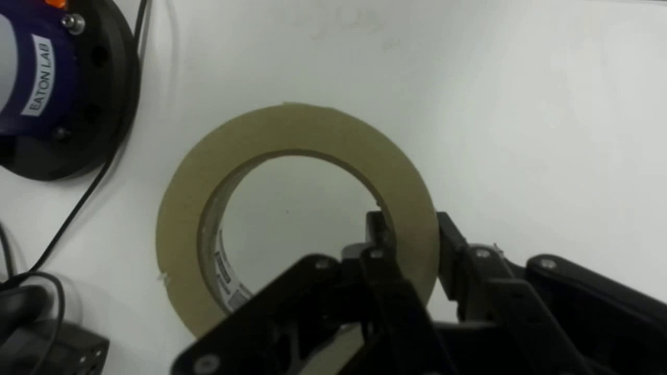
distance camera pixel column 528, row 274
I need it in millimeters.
118

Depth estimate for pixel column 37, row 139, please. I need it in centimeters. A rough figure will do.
29

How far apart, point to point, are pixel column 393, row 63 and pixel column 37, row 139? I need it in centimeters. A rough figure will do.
27

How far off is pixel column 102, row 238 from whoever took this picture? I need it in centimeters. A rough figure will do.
31

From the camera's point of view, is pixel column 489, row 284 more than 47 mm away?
yes

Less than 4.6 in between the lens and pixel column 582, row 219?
no

